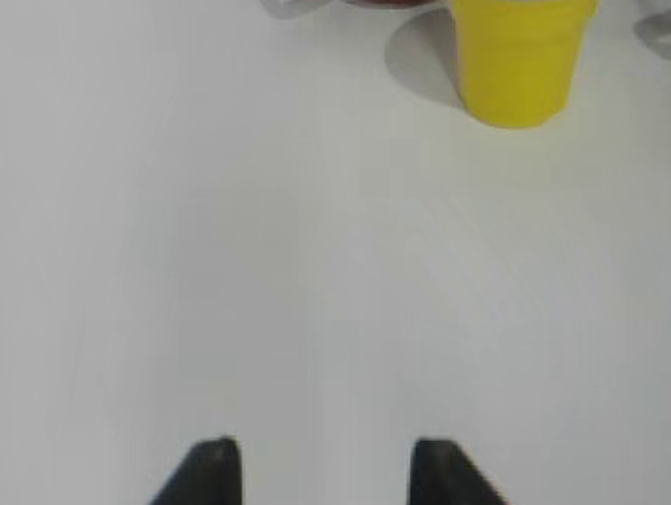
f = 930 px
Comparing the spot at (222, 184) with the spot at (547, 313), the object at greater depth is the spot at (222, 184).
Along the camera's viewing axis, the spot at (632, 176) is 15.3 inches out.
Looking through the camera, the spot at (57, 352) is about 14.0 inches away.
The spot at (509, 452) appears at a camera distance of 12.3 inches.
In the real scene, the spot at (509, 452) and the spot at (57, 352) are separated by 6.8 inches, point to point.
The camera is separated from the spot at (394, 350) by 13.5 inches.
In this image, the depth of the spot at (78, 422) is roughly 13.1 inches.
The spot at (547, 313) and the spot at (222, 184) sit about 6.0 inches from each other.
